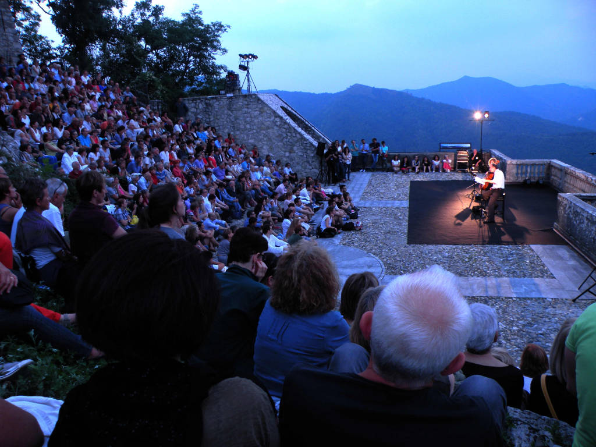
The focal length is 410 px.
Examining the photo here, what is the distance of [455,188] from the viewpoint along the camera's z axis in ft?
53.1

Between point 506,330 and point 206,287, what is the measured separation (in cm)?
583

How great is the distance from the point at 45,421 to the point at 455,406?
1.39 m

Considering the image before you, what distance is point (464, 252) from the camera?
917 cm

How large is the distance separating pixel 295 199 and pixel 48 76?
9.51m

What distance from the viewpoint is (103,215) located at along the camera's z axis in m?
3.26

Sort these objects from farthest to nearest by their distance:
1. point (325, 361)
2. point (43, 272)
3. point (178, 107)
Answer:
point (178, 107) → point (43, 272) → point (325, 361)

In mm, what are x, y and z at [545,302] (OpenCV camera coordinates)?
(3946, 1260, 6562)

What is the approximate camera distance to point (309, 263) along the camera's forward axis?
227 cm

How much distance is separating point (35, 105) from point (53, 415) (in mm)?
12171

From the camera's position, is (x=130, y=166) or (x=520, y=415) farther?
(x=130, y=166)

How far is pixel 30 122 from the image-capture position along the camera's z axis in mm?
10844

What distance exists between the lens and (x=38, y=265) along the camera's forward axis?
11.5ft

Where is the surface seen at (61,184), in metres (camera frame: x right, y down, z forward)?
(-2.24, -0.37, 3.90)

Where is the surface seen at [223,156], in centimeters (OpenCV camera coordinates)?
(-273, -245, 1511)

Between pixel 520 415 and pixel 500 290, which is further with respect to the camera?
pixel 500 290

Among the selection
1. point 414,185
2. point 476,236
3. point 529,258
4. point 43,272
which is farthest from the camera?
point 414,185

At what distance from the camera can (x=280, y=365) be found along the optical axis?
6.75 feet

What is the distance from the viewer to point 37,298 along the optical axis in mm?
3492

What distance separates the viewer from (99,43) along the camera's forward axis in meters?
23.0

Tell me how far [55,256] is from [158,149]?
356 inches

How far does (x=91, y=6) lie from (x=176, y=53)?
195 inches

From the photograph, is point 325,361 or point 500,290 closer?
point 325,361
